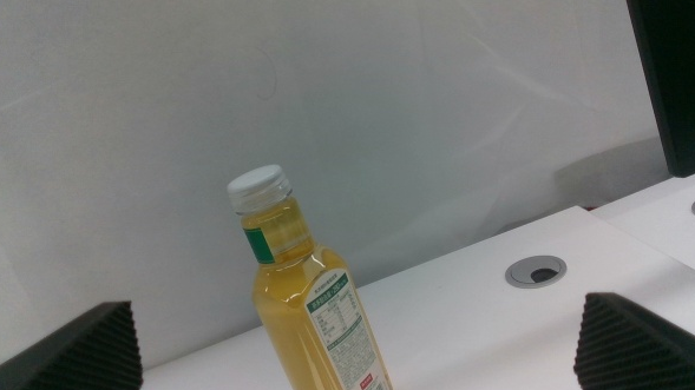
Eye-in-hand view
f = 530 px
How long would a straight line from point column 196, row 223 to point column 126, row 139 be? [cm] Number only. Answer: 11.0
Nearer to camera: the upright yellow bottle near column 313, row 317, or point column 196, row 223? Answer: upright yellow bottle near column 313, row 317
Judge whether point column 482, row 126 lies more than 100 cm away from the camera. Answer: no
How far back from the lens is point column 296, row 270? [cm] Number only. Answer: 34.5
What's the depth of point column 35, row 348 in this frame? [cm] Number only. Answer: 9.3
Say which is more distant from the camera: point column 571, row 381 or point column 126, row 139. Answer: point column 126, row 139
